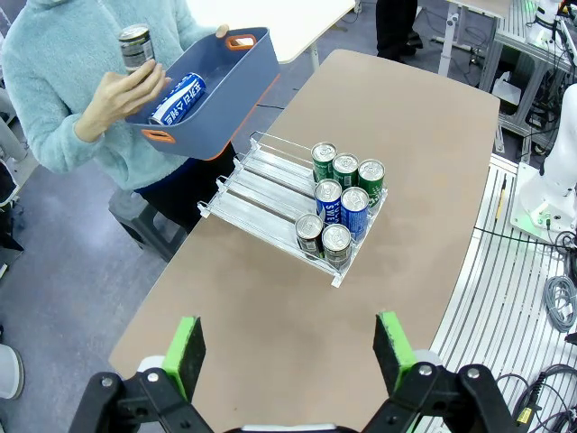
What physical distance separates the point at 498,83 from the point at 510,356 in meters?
1.816

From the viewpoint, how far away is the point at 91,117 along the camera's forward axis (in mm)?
480

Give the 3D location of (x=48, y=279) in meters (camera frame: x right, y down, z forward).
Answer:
(-1.691, 0.423, 1.803)

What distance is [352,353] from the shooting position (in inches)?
22.99

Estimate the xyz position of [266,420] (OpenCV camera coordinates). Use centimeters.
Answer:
(-4.4, 39.1, 54.3)

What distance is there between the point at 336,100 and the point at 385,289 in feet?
1.846

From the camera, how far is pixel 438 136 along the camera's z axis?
79.1cm

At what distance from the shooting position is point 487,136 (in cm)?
77.2

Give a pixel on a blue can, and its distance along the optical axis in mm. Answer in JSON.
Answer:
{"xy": [178, 96], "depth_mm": 579}

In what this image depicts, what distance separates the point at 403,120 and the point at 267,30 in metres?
0.452

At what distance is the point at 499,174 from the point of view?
86.4cm

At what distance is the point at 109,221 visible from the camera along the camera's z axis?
194.9cm

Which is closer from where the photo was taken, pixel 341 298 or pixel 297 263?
pixel 341 298

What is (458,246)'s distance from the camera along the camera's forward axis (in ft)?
2.123

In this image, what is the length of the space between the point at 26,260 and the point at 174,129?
237.2 centimetres

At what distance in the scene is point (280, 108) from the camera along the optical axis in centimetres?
221.5

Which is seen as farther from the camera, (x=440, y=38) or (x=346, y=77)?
(x=440, y=38)

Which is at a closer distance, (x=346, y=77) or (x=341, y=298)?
(x=341, y=298)
